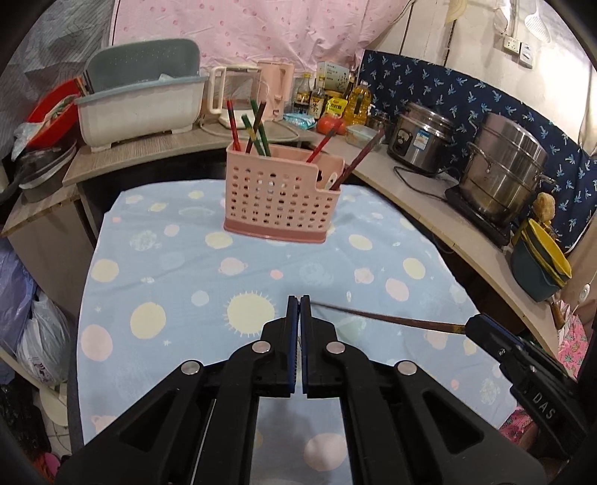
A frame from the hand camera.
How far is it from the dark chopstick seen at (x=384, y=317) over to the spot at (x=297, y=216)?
0.213 metres.
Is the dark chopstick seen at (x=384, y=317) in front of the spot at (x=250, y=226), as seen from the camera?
Yes.
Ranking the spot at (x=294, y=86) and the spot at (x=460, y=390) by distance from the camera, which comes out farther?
The spot at (x=294, y=86).
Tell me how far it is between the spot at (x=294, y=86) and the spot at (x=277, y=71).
0.357 metres.
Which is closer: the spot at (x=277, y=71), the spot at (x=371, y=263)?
The spot at (x=371, y=263).
